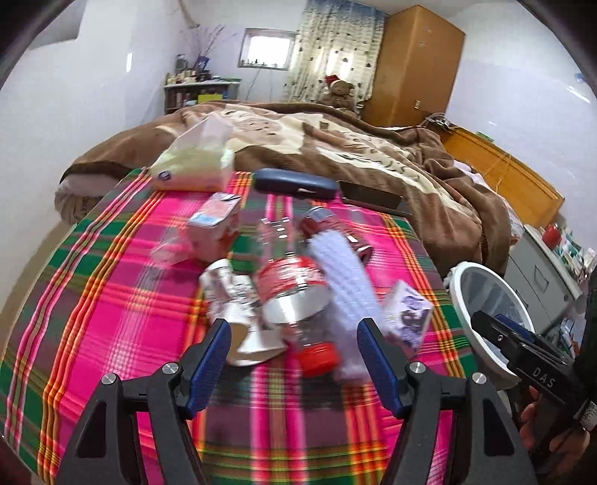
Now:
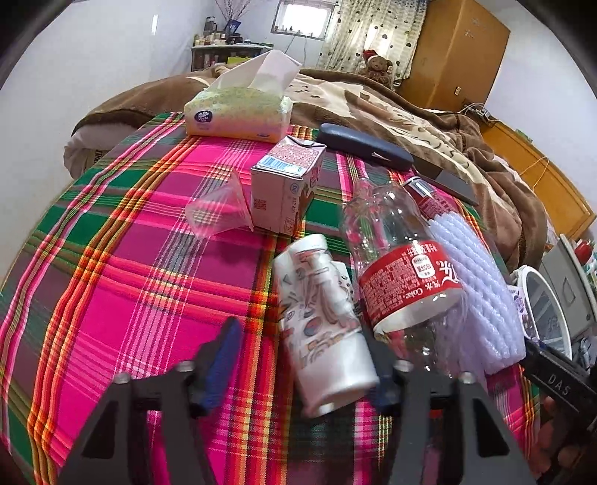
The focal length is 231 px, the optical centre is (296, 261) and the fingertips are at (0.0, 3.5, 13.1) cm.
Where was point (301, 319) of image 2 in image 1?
[215, 312]
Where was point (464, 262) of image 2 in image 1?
[330, 266]
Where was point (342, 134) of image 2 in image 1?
[273, 176]
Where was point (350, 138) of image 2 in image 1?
[280, 179]
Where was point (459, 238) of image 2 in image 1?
[329, 249]
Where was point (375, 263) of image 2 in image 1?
[259, 273]
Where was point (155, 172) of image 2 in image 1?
[132, 223]
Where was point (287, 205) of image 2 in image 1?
[209, 245]
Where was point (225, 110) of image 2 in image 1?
[180, 170]
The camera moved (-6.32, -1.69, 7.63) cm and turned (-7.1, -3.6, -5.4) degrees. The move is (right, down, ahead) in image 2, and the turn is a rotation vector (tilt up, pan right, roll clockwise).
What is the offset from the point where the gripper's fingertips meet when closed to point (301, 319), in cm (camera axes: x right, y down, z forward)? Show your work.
Same point in image 1: (215, 312)
Lens distortion: too large to triangulate
Estimated depth ~ 9.9 cm
Right of the camera = (x - centre x) * depth / focal length = (301 - 296) * 9.9 / 231 = 0.2 cm
Down from the camera = (y - centre y) * depth / focal length = (319 - 261) * 9.9 / 231 = 2.5 cm
From the fingertips = (right, down, depth) - fingertips = (0.2, 2.5, 9.9) - (0.0, 3.5, 13.1) = (0.2, -1.0, -3.2) cm
Between the fingers? maybe
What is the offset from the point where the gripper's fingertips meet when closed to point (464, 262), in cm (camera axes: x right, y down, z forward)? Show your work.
Same point in image 1: (330, 266)
Lens distortion: too large to triangulate
Estimated depth ~ 11.2 cm
Right of the camera ~ 10.2 cm
Down from the camera ~ 0.0 cm
From the fingertips = (right, down, depth) - fingertips = (10.2, 0.0, 11.2) - (0.0, 3.5, 13.1) = (10.2, -3.5, -1.9) cm
Between the fingers? no
